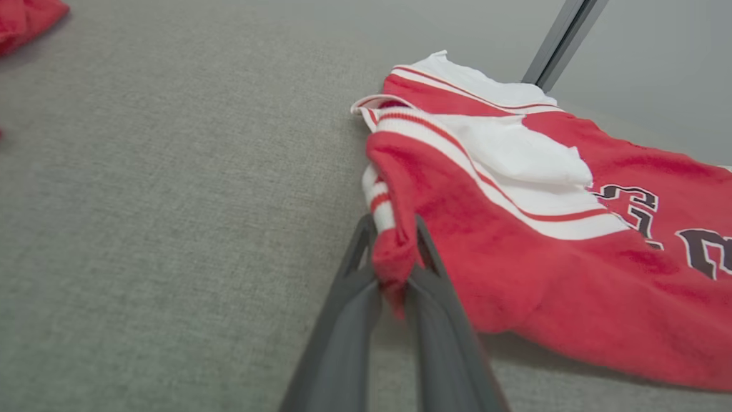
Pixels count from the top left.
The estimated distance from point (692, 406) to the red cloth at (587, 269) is 7.9 cm.
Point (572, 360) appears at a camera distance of 14.6 cm.
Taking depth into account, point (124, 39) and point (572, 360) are 33.5 cm apart.
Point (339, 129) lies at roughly 22.1 cm from the camera.
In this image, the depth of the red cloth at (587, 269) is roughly 15.1 cm.
